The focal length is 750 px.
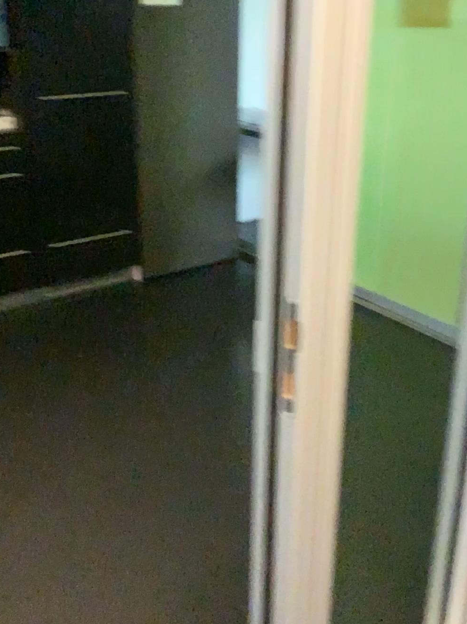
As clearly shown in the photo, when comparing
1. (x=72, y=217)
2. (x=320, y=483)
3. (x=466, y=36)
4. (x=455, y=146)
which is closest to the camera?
(x=320, y=483)

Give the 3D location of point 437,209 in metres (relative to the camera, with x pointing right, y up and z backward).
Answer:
(0.95, 0.47, -3.47)

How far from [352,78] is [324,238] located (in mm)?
220

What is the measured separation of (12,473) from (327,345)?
69.2 inches

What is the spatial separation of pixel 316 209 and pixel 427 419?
2.05 m

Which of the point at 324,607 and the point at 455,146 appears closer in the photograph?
the point at 324,607

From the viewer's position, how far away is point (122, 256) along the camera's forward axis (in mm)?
3943

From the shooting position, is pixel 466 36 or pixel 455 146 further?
pixel 455 146

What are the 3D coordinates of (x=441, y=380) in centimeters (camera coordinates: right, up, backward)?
(86, -28, -315)

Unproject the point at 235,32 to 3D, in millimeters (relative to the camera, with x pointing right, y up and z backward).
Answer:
(13, 1507, -3946)

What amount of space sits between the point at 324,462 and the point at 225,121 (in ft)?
10.3

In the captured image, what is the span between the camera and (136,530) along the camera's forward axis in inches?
91.0

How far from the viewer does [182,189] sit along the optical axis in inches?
158

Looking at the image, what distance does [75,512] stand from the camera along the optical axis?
2.38 m

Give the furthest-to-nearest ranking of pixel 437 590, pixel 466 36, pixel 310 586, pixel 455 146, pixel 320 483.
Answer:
pixel 455 146 → pixel 466 36 → pixel 437 590 → pixel 310 586 → pixel 320 483

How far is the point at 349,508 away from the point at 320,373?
1389 mm

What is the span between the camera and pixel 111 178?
3770 millimetres

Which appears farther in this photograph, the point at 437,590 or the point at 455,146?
the point at 455,146

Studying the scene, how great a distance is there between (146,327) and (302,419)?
8.15ft

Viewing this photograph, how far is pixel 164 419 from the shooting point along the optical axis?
114 inches

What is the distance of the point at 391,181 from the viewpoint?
3625 mm

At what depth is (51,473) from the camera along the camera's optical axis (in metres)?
2.56

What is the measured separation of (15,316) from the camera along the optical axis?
365 centimetres
